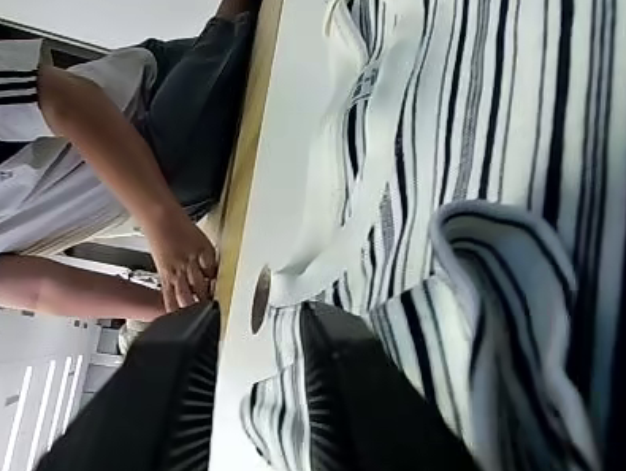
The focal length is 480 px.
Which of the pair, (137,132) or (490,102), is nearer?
(490,102)

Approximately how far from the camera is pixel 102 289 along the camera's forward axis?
89.9 centimetres

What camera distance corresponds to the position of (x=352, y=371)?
0.232 ft

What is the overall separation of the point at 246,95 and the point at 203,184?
159 mm

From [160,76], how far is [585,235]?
106.5 cm

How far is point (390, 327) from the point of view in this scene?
118 mm

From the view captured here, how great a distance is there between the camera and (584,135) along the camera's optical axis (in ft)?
0.31

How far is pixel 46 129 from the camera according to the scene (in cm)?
74.1

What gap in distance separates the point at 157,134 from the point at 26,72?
204 millimetres

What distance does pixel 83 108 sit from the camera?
0.72 meters

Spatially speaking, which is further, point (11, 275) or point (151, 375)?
point (11, 275)

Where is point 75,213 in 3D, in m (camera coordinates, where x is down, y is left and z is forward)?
(-0.044, 0.470, 0.923)

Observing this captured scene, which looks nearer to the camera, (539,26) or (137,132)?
(539,26)

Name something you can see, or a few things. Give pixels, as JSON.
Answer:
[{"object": "striped hem", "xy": [267, 424]}]

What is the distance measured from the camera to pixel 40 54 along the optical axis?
736 mm

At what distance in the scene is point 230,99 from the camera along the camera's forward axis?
81.8cm

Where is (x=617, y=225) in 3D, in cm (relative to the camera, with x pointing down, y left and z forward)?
(-0.1, -4.9, 8.3)

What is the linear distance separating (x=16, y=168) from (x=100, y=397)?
88.6cm
